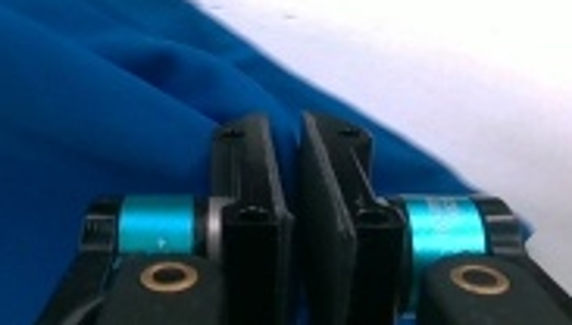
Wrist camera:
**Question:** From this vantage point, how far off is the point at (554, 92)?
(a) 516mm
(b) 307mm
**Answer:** b

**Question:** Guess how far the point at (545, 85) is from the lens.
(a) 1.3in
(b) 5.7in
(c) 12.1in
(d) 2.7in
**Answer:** c

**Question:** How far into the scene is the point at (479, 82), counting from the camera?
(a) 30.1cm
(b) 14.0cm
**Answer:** a

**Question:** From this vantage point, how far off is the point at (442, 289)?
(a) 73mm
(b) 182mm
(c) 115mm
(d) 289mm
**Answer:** a

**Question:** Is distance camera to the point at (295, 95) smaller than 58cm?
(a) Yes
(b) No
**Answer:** a

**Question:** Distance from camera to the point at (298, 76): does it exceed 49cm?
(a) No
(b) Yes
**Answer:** a

